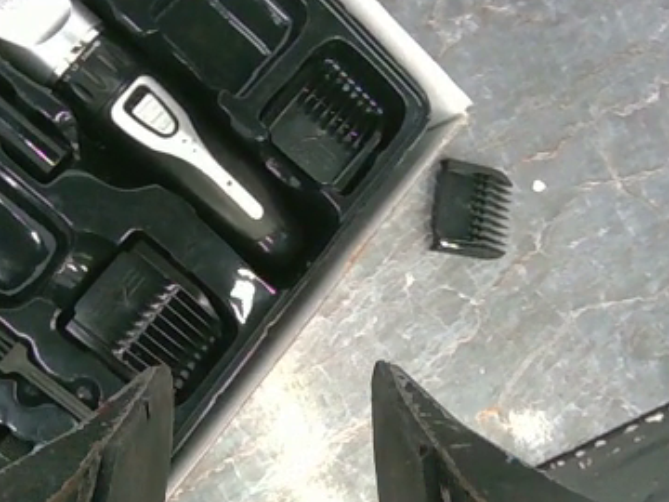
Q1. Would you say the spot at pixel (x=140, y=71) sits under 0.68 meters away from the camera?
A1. yes

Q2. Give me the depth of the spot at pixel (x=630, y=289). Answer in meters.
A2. 0.446 meters

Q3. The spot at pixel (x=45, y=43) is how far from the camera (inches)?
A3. 11.1 inches

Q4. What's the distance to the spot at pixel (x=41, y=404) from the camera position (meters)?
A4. 0.268 meters

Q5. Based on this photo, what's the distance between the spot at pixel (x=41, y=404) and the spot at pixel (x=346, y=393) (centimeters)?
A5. 15.8 centimeters

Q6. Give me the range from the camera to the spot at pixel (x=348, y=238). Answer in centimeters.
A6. 31.6 centimeters

